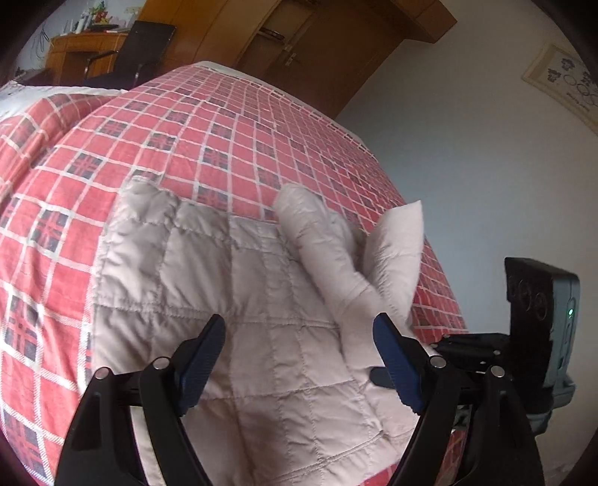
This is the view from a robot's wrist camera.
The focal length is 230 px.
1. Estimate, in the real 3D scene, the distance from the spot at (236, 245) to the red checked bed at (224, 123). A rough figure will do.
It's about 353 mm.
